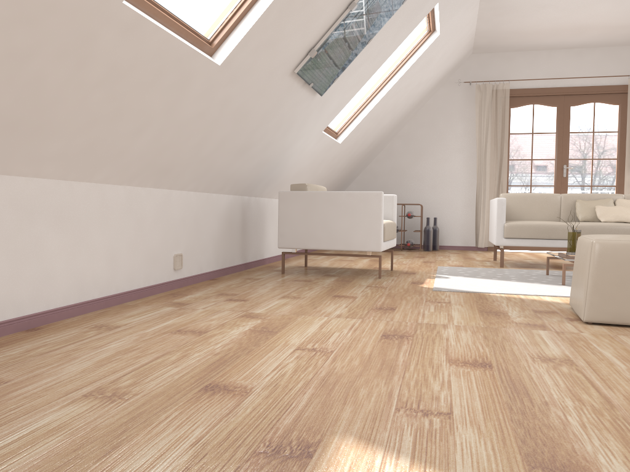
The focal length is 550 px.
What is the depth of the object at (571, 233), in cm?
405.6
